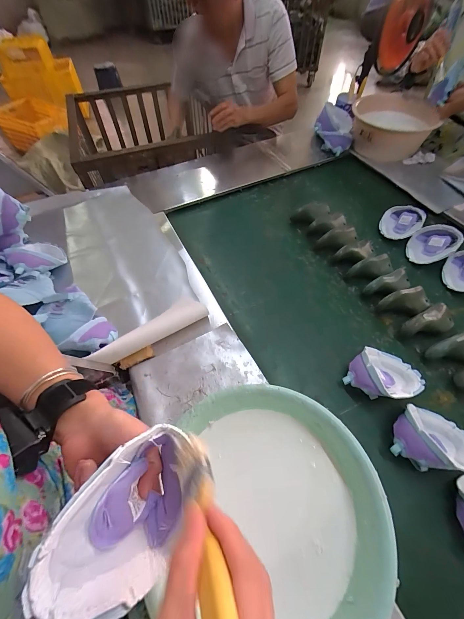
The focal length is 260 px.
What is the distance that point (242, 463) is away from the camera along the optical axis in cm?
40.8

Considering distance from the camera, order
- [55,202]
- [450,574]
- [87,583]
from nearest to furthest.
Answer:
[87,583] → [450,574] → [55,202]

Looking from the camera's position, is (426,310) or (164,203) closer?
(426,310)

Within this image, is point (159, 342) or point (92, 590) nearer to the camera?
point (92, 590)

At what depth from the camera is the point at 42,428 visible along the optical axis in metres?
0.261

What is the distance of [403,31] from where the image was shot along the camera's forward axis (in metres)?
1.223

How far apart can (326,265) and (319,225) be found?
0.434 feet

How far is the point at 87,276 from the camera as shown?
0.689 m

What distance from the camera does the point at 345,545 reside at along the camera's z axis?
348 mm

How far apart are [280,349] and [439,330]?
35.8cm

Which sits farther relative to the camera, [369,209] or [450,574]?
[369,209]

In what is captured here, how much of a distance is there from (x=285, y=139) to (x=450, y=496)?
4.016 ft

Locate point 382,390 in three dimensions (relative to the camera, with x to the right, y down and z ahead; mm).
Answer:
(278, 150, 488)

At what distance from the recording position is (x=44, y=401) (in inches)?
10.65

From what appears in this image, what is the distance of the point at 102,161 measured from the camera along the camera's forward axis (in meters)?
0.922

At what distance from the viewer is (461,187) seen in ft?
2.798

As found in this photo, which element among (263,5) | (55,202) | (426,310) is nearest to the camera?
(426,310)

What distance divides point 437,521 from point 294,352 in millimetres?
365

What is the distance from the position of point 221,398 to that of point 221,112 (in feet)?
3.186

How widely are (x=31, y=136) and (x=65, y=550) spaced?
8.644 feet

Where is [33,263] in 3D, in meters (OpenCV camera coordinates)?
(-0.478, -0.110, 0.631)

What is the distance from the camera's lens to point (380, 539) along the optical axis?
32.3 centimetres

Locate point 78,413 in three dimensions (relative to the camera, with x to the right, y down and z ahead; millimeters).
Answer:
(-158, 107, 271)
